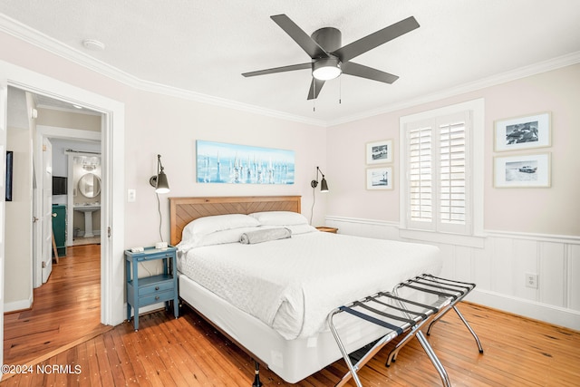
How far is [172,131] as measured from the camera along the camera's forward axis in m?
3.37

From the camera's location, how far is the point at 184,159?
11.4 ft

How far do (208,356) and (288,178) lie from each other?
2.74 metres

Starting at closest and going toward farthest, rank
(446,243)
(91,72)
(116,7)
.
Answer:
(116,7) < (91,72) < (446,243)

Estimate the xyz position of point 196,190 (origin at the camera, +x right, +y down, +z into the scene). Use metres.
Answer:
(-1.15, -0.03, 3.58)

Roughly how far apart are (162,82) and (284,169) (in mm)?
1995

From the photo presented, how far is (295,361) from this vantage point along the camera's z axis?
5.76 feet

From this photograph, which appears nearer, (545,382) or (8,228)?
(545,382)

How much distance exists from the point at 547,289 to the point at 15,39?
4.99 meters

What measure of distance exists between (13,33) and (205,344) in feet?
9.06

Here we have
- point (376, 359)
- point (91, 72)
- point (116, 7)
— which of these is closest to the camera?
point (116, 7)

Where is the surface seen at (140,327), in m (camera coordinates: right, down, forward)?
(-1.45, 1.30, 2.82)

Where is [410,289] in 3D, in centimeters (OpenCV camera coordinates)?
(107, 85, 258)

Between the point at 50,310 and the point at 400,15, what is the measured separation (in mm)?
4342

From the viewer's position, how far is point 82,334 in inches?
104

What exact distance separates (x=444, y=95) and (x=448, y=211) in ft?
4.59

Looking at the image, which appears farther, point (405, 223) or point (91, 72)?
point (405, 223)

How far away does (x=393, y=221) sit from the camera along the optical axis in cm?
406

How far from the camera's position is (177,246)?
3191 mm

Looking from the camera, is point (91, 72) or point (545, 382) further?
point (91, 72)

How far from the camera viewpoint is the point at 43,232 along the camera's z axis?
3908 millimetres

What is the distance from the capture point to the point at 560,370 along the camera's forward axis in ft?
6.90

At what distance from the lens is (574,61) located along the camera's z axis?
8.74ft
